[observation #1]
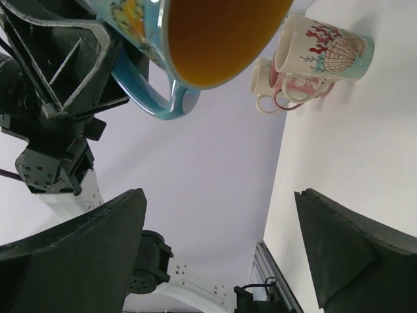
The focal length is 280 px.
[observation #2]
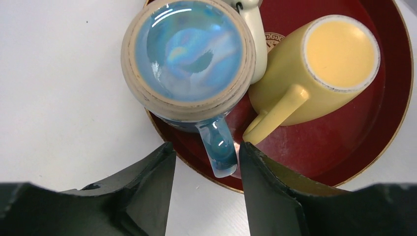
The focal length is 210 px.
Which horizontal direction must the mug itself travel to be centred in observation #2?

left

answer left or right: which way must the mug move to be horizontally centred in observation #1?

left

